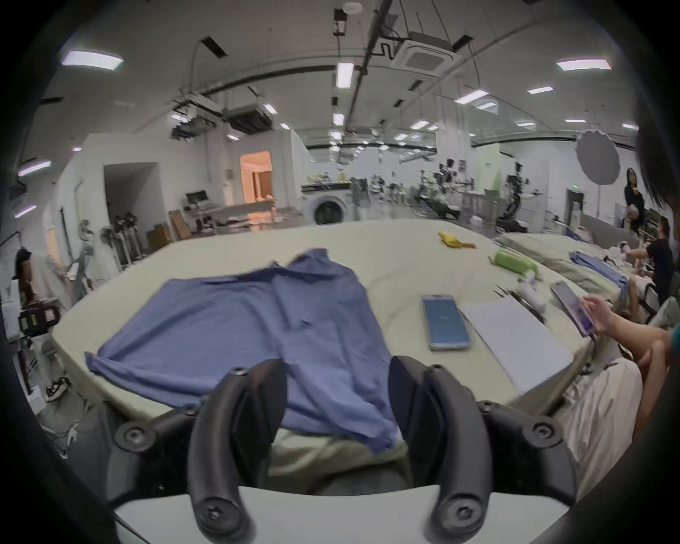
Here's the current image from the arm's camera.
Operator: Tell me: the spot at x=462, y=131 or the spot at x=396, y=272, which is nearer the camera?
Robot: the spot at x=396, y=272
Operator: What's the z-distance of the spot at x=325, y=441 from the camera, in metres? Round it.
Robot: 0.2 m
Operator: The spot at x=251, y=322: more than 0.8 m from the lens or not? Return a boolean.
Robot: false
